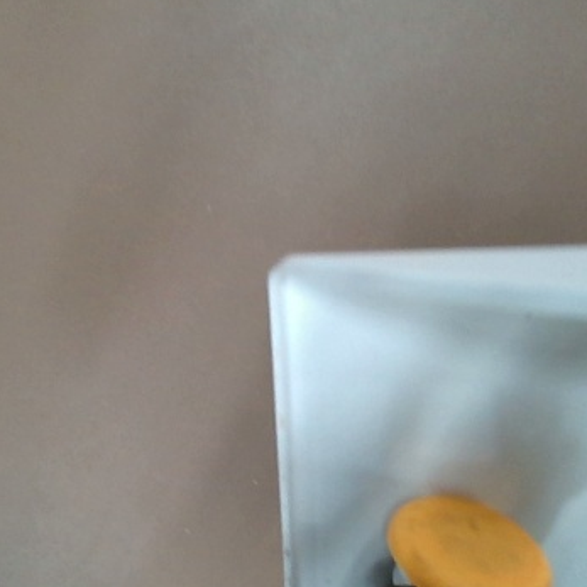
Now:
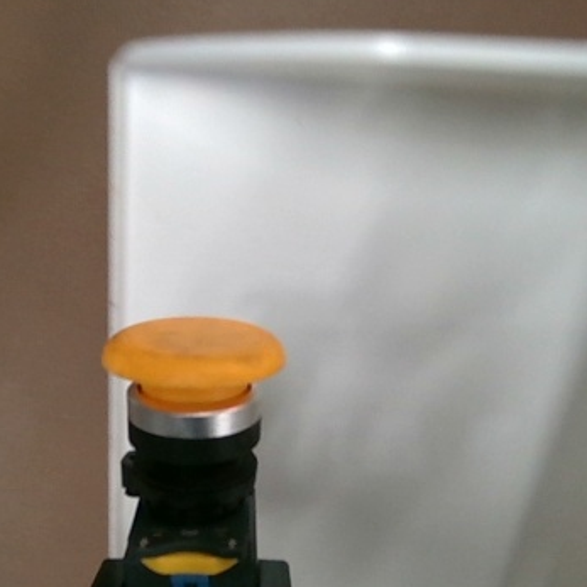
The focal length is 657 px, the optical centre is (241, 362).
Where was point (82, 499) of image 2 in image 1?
out of view
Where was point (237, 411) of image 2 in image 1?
moved
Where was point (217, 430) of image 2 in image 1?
moved
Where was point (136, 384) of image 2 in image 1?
moved
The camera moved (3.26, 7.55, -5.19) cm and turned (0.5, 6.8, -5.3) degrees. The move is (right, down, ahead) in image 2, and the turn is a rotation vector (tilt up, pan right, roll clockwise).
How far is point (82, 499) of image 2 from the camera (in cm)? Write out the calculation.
Same point in image 1: out of view, so can't triangulate
Depth ≈ 52.1 cm
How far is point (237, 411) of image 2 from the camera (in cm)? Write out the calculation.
Same point in image 1: it moved, so can't triangulate
Depth ≈ 13.6 cm
